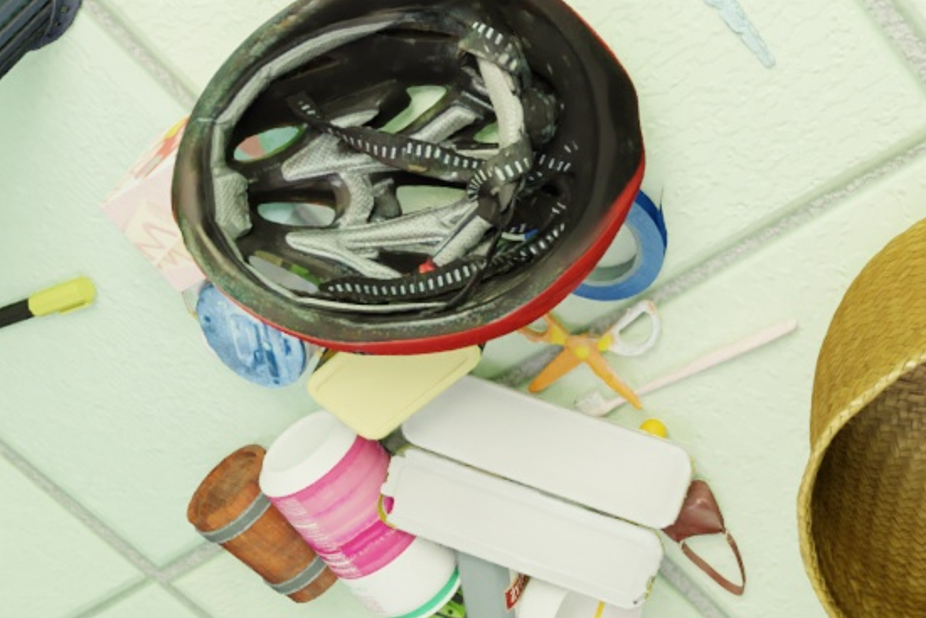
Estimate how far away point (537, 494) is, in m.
1.09
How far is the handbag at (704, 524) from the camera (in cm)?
116.5
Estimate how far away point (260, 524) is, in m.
1.18
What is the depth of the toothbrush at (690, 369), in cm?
106.5
